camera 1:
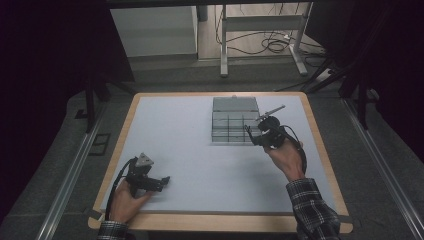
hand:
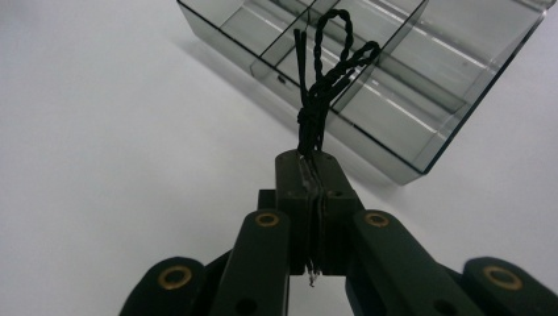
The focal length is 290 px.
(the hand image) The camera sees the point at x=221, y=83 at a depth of 215mm.
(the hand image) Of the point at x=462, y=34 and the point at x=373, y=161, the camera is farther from the point at x=462, y=34.
